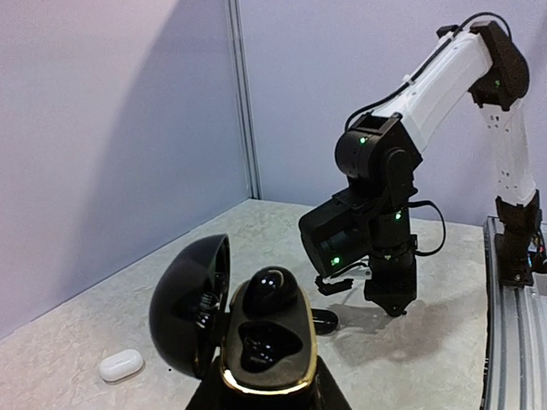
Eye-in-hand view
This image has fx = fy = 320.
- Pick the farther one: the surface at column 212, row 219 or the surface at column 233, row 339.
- The surface at column 212, row 219.
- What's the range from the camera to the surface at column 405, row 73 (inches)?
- Estimated at 27.3 inches.
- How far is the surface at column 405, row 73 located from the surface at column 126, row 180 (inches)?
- It's about 28.1 inches.
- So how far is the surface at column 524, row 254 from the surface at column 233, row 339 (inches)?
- 24.6 inches or so.
